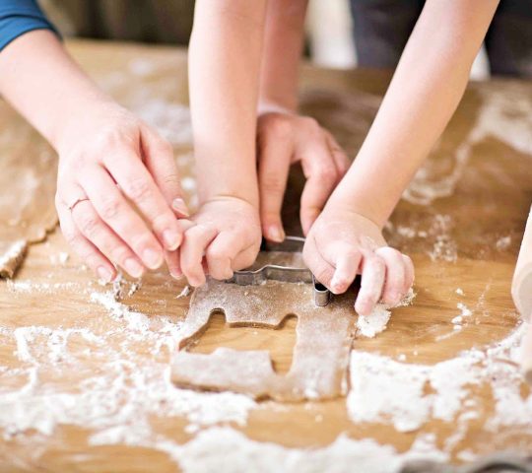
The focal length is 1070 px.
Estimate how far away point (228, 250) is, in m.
0.81
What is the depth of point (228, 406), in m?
0.75
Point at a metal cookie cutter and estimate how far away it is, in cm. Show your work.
Position in the image: (283, 271)
Edges: (234, 271), (330, 293)
Span in the image = √((330 − 234)² + (293 − 271)²) = 98 px
Real span ≈ 7.8 cm
Depth = focal length × real span ÷ span in the image = 1070 × 7.8 ÷ 98 = 85.2 cm
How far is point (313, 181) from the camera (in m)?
0.92
